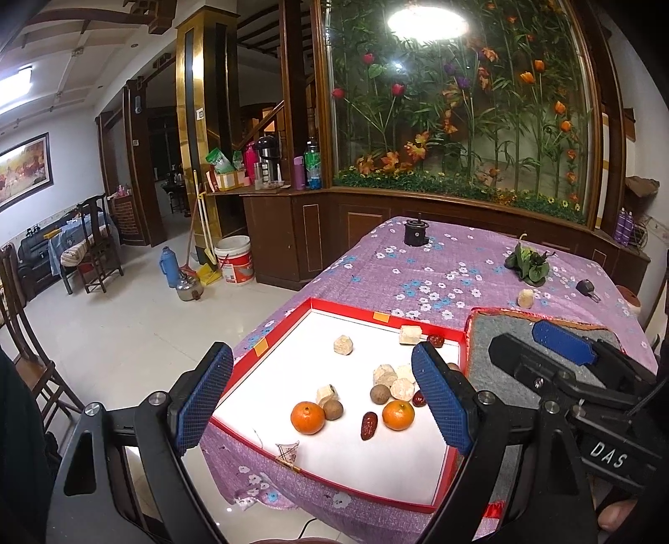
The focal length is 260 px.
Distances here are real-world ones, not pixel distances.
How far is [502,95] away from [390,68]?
68.7cm

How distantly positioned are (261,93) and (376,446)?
543.1cm

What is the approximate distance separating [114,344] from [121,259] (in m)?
2.138

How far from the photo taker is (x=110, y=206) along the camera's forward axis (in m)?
3.344

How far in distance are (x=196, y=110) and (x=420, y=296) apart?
7.360 feet

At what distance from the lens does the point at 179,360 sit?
4.270 feet

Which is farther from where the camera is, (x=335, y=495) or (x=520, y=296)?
(x=520, y=296)

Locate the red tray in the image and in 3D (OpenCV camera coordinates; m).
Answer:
(375, 317), at (0.085, 0.067, 0.391)

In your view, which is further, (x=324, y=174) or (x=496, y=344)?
(x=324, y=174)

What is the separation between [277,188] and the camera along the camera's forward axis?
1707 millimetres

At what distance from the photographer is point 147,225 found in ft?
10.161

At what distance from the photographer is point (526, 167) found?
1.081 meters

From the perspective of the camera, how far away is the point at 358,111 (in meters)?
1.376

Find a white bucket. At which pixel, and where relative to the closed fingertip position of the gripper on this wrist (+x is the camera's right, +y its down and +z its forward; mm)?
(233, 260), offset (-694, -145, 1836)

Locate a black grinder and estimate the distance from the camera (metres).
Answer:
(415, 232), 0.666 metres

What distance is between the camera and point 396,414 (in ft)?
0.722

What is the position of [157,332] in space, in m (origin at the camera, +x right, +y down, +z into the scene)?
(-1.150, 0.412, 1.523)

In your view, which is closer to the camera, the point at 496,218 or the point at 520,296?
the point at 520,296

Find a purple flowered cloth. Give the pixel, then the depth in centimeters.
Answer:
[418, 268], 56.8 centimeters

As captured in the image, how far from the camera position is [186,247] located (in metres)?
2.952

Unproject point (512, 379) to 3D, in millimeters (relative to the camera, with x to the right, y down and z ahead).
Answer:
(262, 144, 258)
